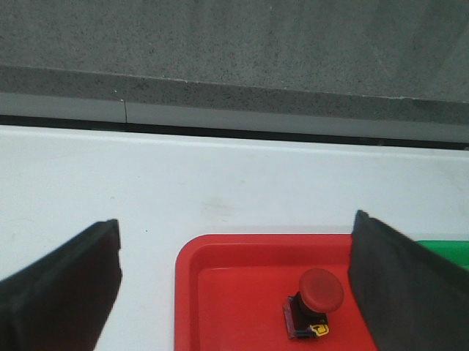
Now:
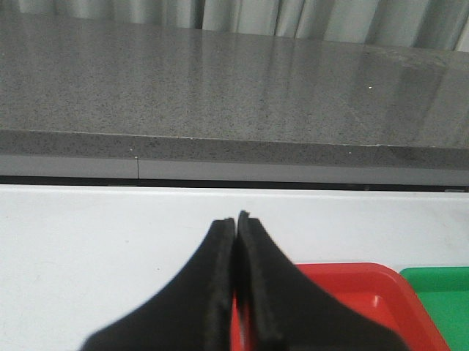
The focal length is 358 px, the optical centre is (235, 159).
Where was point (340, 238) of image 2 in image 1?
[346, 201]
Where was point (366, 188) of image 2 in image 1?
[380, 142]
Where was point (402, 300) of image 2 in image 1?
hidden
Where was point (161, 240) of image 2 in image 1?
[150, 198]
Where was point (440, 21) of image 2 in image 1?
out of view
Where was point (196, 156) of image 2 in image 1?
[191, 101]
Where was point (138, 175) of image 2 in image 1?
[125, 119]
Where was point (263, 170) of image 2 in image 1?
[267, 120]
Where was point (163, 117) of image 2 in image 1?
[154, 51]
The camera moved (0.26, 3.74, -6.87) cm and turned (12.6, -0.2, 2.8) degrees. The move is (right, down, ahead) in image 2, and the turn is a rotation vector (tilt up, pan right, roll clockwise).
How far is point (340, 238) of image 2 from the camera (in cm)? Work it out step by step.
Same point in image 1: (346, 201)
Lens distortion: small
With the camera's turn undone = (346, 201) rotated by (-12.6, 0.2, -2.8) degrees = (357, 278)
Parallax in y = 278 - 238 = 40 px
Pixels from centre = 278 - 159 = 119 px
Depth = (focal length * move down - pixels from centre * move ahead) / parallax = (358 * 3.74 - 119 * (-6.87)) / 40 = (1338.92 - (-817.53)) / 40 = 2156.45 / 40 = 53.9 cm
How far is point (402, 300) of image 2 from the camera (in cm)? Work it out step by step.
Same point in image 1: hidden, so can't triangulate
Depth ~ 41.8 cm
